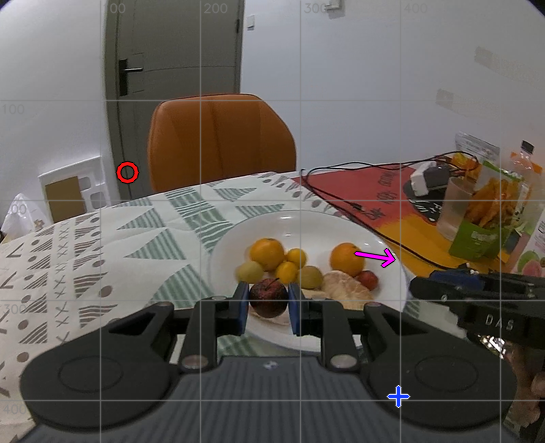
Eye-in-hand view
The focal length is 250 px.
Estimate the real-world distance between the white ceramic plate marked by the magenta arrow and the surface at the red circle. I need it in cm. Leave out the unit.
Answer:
159.8
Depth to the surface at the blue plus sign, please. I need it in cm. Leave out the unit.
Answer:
4.2
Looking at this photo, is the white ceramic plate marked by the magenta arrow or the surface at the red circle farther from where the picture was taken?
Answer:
surface at the red circle
